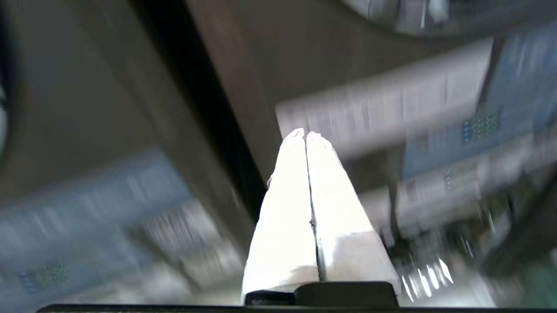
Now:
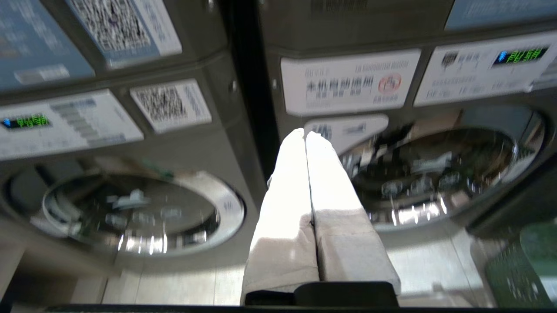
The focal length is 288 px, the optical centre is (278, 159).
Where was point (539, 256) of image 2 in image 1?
out of view
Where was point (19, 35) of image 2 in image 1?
[118, 265]
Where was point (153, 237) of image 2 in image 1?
out of view
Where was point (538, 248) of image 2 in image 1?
out of view
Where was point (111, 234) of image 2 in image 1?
out of view
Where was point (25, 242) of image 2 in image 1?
out of view
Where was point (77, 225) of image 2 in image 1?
out of view
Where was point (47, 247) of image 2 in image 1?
out of view
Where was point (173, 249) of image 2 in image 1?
out of view
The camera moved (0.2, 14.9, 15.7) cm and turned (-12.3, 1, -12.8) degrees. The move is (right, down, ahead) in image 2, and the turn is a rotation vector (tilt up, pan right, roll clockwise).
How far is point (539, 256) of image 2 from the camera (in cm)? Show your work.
Match in image 1: out of view, so can't triangulate
Depth by eye ~ 109.3 cm
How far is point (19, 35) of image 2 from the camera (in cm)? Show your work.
Match in image 1: (118, 265)
Lens distortion: small
Without the rotation = (118, 265) rotated by (12.3, -1, 12.8) degrees = (106, 164)
Disparity in y = 164 - 35 = 129 px
Pixels from centre = 164 - 159 = 5 px
Depth = (focal length * move down - pixels from centre * move ahead) / disparity = (288 * 14.9 - 5 * 15.7) / 129 = (4291.2 - 78.5) / 129 = 4212.7 / 129 = 32.7 cm
